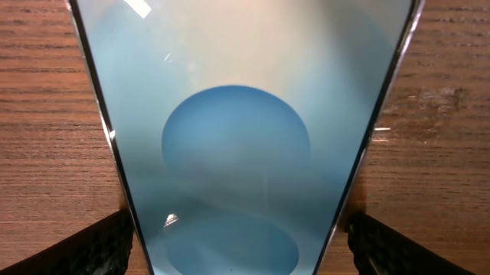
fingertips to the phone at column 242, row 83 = 0.058 m
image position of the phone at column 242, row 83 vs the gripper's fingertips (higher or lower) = higher
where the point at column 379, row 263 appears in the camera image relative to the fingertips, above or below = below
